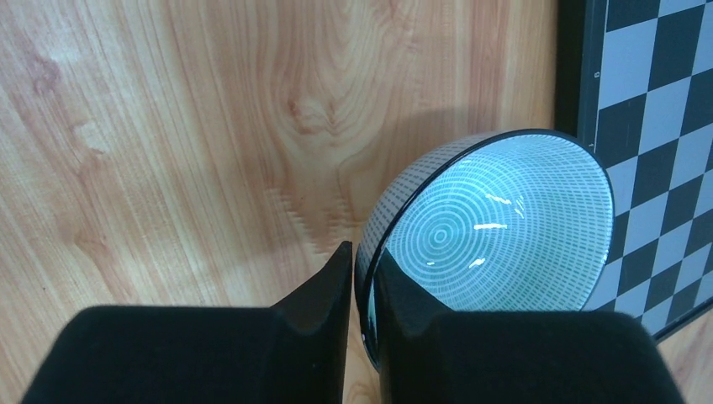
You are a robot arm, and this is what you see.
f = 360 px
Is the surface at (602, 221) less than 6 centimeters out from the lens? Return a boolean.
False
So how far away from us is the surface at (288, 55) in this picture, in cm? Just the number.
13.5
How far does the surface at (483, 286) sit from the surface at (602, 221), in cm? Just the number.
5.6
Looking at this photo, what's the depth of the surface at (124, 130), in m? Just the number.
0.122
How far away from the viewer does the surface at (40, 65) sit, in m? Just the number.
0.108
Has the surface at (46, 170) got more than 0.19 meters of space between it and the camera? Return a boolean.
False
